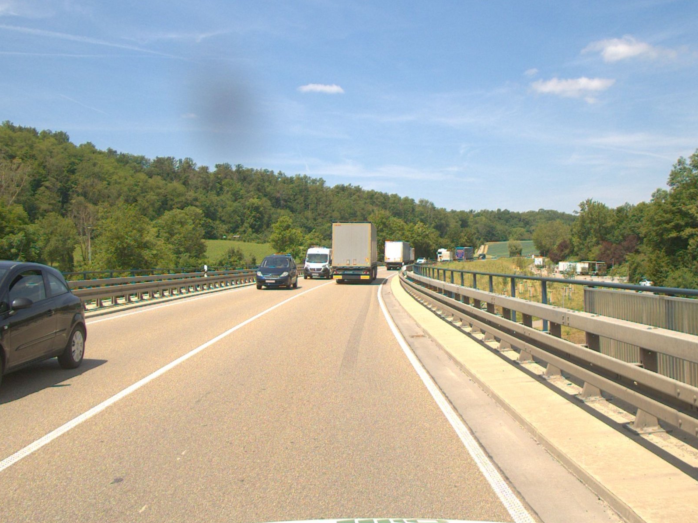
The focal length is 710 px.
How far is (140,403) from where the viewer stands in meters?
7.42

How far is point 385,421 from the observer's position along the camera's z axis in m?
6.62

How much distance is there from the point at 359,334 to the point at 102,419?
8384 mm

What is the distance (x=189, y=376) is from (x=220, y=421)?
2.61m

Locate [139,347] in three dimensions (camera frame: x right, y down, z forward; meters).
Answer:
(-3.62, 1.41, 12.27)

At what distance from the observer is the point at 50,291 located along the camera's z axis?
1004 centimetres

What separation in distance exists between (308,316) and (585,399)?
40.8ft

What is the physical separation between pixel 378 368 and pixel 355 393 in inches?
73.2

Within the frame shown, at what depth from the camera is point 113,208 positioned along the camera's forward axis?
76.1m

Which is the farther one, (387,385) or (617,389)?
(387,385)

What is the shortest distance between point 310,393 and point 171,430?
215 centimetres

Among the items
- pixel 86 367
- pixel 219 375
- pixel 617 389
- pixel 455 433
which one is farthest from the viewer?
pixel 86 367

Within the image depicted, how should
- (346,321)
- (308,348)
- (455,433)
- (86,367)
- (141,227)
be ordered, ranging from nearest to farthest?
1. (455,433)
2. (86,367)
3. (308,348)
4. (346,321)
5. (141,227)

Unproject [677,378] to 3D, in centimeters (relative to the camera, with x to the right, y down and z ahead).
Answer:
(220, 75, 472)

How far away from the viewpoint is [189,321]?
17.4 m

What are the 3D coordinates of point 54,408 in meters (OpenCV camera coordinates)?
(-2.99, 1.42, 7.20)

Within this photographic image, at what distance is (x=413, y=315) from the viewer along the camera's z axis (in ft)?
61.9

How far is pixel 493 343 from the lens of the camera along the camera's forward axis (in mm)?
11711

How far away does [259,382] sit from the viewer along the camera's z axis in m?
8.72

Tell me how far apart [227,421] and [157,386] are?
2.10 m

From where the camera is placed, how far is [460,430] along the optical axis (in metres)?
6.28

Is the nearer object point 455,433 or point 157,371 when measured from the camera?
point 455,433

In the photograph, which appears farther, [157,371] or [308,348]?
[308,348]
